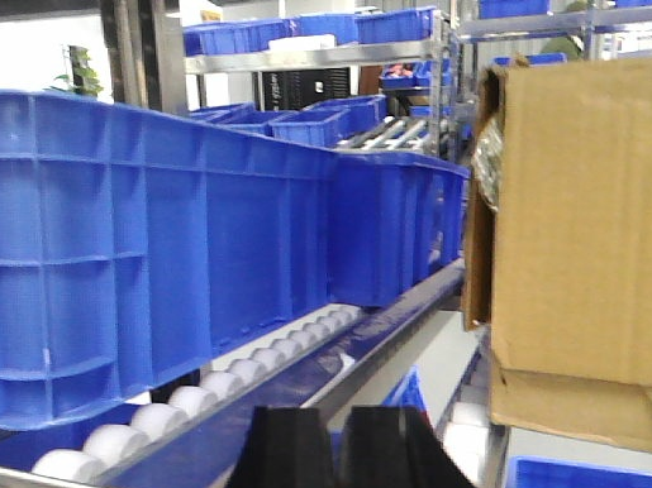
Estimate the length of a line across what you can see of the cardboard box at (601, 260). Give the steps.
Actual size ~ 19.1 cm
Opposite edges: (601, 62), (601, 440)
Apparent size = 440 - 62 = 378 px
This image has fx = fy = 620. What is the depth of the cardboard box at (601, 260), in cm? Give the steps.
Distance = focal length * actual size / apparent size = 620 * 19.1 / 378 = 31.3 cm
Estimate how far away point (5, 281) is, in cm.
30.0
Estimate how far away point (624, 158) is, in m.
0.303
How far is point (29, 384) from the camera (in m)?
0.306
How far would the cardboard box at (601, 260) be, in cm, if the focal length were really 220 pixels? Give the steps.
Distance = focal length * actual size / apparent size = 220 * 19.1 / 378 = 11.1 cm
